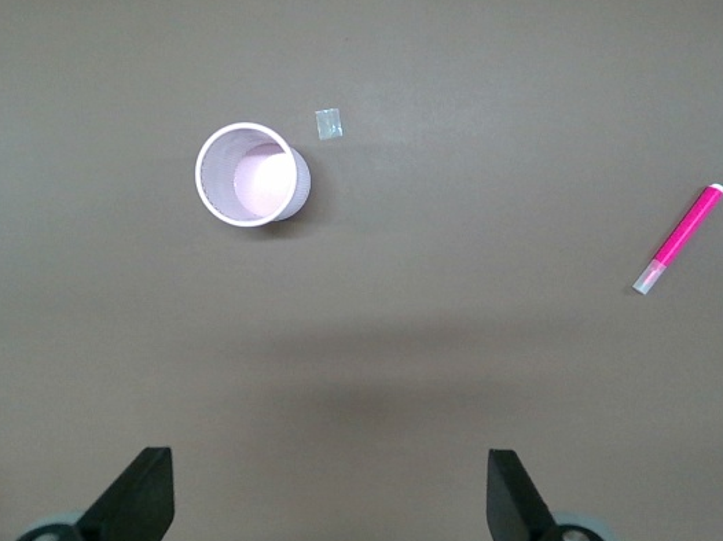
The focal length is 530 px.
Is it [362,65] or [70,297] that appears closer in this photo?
[362,65]

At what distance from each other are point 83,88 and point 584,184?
0.534 m

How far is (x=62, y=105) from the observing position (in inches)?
22.10

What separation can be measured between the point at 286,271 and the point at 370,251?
0.091m

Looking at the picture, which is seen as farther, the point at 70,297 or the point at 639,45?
the point at 70,297

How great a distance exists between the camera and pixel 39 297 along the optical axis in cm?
58.7

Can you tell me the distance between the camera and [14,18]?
554 mm

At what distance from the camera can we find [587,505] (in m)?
0.578

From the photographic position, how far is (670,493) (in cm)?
57.1

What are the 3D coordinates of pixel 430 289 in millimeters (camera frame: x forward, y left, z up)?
(561, -73, -19)

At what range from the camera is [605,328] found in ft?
1.822

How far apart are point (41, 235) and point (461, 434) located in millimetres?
504

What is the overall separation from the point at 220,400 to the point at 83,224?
24.2 cm

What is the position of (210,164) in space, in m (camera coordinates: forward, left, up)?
(0.482, 0.137, 0.097)

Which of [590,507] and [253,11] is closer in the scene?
[253,11]

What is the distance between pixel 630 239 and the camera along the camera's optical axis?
543 mm

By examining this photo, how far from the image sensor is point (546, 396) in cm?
56.7

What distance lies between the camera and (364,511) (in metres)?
0.593

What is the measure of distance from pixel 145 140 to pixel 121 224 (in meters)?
0.093

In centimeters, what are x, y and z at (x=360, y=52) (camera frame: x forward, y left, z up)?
(53.8, 0.1, 22.2)

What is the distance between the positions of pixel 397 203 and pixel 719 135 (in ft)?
1.086
